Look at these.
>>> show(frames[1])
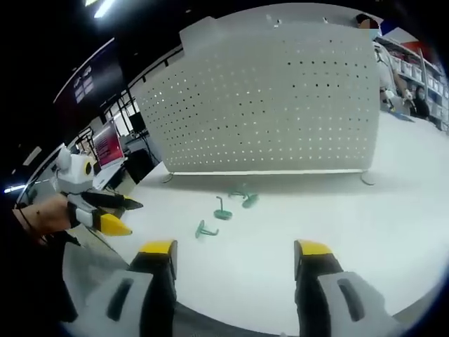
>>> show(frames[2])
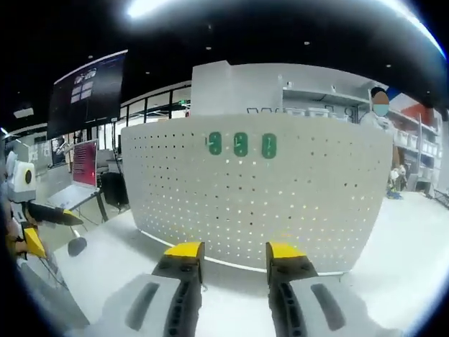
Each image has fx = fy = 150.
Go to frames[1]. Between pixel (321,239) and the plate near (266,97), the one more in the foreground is pixel (321,239).
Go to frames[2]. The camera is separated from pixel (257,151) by 11 in.
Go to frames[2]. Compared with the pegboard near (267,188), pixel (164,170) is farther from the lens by 3 in.
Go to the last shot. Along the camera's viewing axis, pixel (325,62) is 70 in out.
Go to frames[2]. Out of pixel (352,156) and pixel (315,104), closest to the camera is pixel (352,156).
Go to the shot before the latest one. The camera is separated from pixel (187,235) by 12 in.
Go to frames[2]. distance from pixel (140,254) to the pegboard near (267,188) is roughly 16 in
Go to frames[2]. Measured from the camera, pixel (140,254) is 14 in away.
